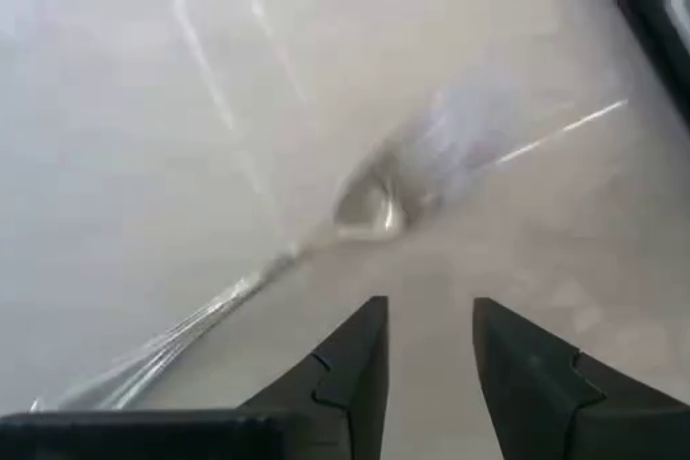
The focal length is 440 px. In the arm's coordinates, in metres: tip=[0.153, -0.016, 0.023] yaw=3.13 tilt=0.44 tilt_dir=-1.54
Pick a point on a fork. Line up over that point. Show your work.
Fork: pixel (335, 222)
Going straight down, the gripper lands at: (434, 307)
Offset right in the image ≈ -0.035 m
Offset up in the image ≈ 0.030 m
Image right, in the arm's axes = (cos(yaw), sin(yaw)) = (cos(3.13), sin(3.13)) = (-1.000, 0.012)
Image up, in the arm's axes = (-sin(yaw), cos(yaw)) = (-0.012, -1.000)
Move = offset right × image right + offset up × image up = -0.035 × (-1.000, 0.012) + 0.030 × (-0.012, -1.000) = (0.035, -0.030) m
New position = tip + move = (0.153, -0.016) + (0.035, -0.030) = (0.188, -0.046) m
Length of the move = √(0.035² + (-0.030)²) = 0.046 m
Already lined up (within 0.02 m)? 0.046 ≥ 0.02, so no
